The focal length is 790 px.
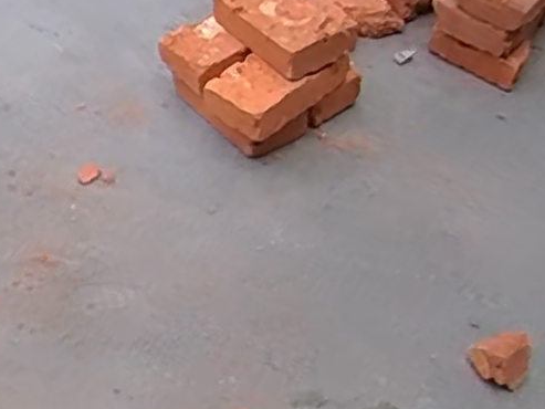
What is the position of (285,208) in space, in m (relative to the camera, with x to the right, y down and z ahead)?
(0.018, 0.005, 1.043)

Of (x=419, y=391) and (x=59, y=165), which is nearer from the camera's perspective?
(x=419, y=391)

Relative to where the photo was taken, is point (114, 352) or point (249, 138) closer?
point (114, 352)

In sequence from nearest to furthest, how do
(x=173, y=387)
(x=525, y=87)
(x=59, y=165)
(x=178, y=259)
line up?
1. (x=173, y=387)
2. (x=178, y=259)
3. (x=59, y=165)
4. (x=525, y=87)

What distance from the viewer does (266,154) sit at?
1107mm

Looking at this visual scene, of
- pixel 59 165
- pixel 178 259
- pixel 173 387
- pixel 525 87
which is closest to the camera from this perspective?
pixel 173 387

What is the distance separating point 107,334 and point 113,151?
12.10 inches

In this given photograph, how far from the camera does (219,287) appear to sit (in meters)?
0.945

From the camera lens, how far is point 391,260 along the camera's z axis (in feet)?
3.223

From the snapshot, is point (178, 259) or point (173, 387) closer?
point (173, 387)

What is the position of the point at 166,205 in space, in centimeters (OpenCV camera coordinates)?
(-13.8, 0.1, 104.1)

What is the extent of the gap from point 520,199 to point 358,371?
1.165 feet

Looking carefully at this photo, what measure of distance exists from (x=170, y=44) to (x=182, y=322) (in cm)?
42.5

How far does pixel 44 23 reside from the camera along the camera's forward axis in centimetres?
130.1

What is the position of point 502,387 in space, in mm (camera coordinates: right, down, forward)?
(253, 202, 866)

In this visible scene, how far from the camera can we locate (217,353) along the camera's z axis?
0.886 metres

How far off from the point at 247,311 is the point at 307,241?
0.134 m

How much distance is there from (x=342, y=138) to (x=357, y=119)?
50mm

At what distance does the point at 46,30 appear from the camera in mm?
1288

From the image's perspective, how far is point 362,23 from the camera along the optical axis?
129.7cm

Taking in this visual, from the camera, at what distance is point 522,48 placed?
1196 millimetres

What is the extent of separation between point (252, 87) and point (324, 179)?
15.9 cm

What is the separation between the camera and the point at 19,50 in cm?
125.7
